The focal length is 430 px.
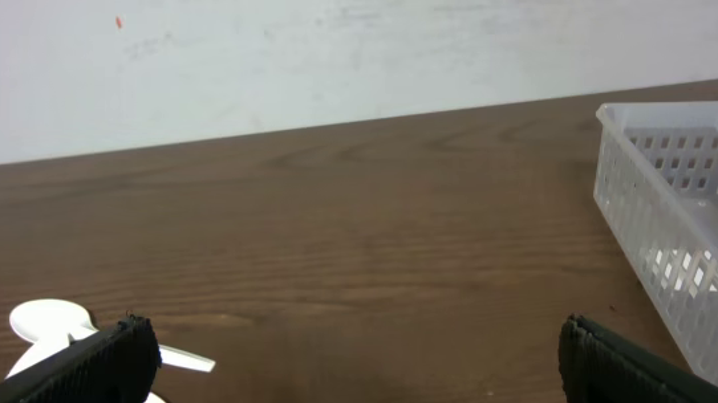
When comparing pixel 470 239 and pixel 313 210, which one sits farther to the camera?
pixel 313 210

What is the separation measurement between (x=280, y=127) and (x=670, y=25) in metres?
0.57

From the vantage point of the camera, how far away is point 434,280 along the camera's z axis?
341mm

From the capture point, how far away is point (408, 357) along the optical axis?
0.935 ft

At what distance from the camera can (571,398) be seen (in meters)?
0.09

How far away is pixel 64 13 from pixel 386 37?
15.35 inches

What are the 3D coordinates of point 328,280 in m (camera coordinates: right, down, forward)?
(-0.025, 0.063, 0.349)

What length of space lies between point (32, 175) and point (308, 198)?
380 millimetres

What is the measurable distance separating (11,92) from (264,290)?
0.47 meters

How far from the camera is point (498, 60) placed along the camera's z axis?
59.2 cm

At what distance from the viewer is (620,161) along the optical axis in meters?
0.34

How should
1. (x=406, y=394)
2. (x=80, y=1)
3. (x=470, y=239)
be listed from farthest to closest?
(x=80, y=1) → (x=470, y=239) → (x=406, y=394)

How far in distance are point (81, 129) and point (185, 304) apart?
0.38 metres

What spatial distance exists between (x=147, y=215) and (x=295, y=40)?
27.7 cm

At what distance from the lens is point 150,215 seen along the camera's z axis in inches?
17.58

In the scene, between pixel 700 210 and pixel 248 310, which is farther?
pixel 700 210

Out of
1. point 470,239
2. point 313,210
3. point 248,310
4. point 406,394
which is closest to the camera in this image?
point 406,394

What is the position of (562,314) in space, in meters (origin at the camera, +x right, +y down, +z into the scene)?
(0.142, 0.079, 0.305)

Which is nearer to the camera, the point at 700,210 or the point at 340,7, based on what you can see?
the point at 700,210

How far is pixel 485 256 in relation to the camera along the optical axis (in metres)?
0.36

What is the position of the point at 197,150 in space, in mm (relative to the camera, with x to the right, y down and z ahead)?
(-218, -69, 574)

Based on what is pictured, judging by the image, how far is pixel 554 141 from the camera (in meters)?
0.53

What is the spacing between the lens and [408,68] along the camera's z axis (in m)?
0.58
